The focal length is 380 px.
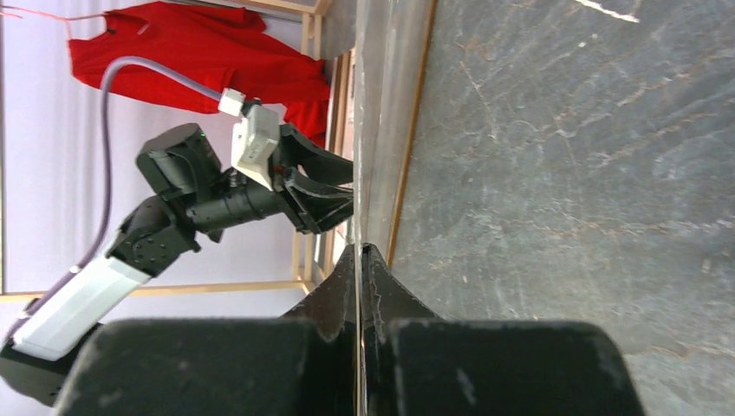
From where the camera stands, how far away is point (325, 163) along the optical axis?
43.4cm

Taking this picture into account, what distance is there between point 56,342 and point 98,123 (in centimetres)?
51.0

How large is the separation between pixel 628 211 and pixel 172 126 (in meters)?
0.876

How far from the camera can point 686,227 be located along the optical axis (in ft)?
0.477

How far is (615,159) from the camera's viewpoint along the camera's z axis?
173 millimetres

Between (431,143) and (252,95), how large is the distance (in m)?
0.401

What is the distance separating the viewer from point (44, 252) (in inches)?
30.65

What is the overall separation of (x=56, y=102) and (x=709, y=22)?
3.200 feet

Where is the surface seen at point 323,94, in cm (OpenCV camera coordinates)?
(-7.7, -21.2, 68.8)

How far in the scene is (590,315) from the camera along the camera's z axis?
0.183 m

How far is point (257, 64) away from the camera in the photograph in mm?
653

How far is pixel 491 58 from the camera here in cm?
26.1

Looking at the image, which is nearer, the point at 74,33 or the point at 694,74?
the point at 694,74

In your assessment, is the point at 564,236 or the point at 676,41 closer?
the point at 676,41

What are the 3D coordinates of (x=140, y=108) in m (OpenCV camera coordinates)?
(-0.484, -0.217, 0.801)

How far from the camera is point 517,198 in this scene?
233 millimetres

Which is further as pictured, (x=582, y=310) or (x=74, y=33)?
(x=74, y=33)
